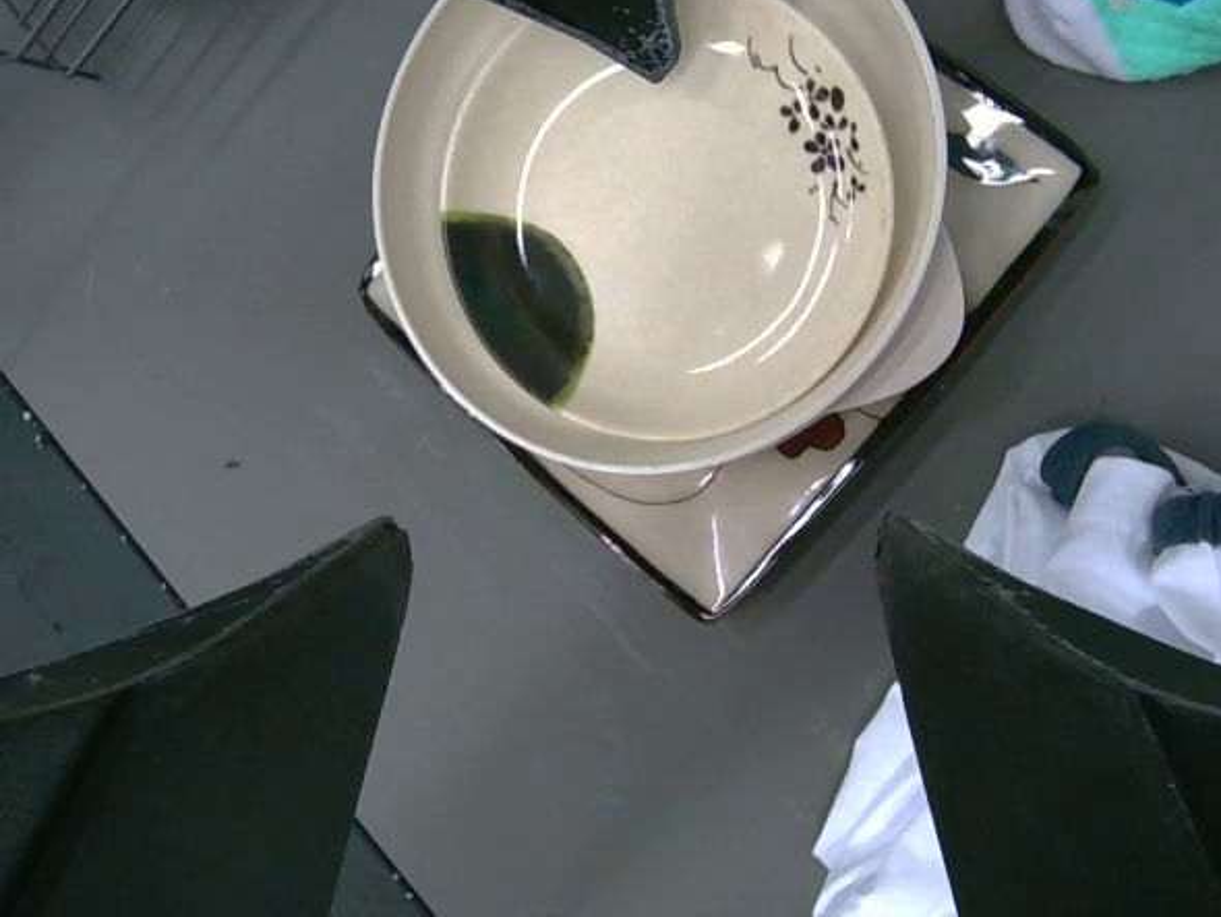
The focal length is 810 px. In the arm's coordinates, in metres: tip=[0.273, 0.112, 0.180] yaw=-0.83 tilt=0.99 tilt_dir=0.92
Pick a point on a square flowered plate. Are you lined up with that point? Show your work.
Square flowered plate: at (996, 156)
Where the gripper would land if it went straight down: (757, 521)
Error right in the image ~ 0.085 m
Error up in the image ~ 0.126 m
Image right, in the arm's axes = (cos(yaw), sin(yaw)) = (cos(-0.83), sin(-0.83)) = (0.675, -0.738)
Image up, in the arm's axes = (-sin(yaw), cos(yaw)) = (0.738, 0.675)
Move = error right * image right + error up * image up = 0.085 * (0.675, -0.738) + 0.126 * (0.738, 0.675) = (0.150, 0.022) m
Target = tip + move = (0.273, 0.112) + (0.150, 0.022) = (0.423, 0.134) m
Length of the move = sqrt(0.150**2 + 0.022**2) = 0.152 m
Lined up (within 0.02 m)? 0.152 >= 0.02, so no
